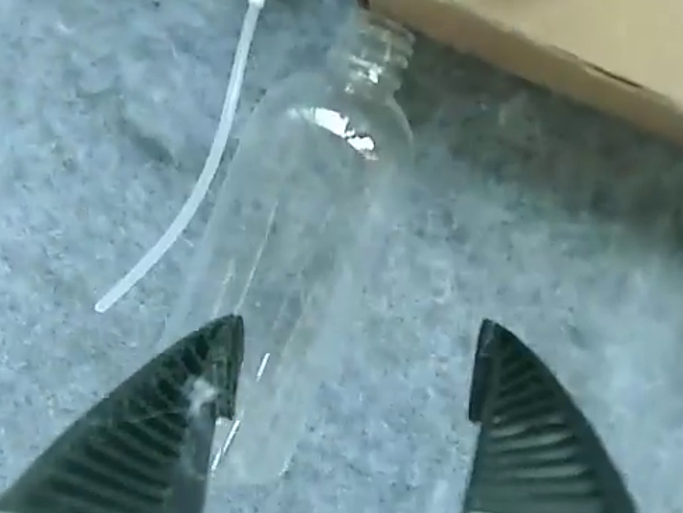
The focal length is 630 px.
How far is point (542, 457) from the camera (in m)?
0.088
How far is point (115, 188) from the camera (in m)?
0.182
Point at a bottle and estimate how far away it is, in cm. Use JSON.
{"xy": [296, 233], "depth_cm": 17.2}
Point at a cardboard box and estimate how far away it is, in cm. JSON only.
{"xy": [634, 46], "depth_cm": 15.3}
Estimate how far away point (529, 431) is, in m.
0.093
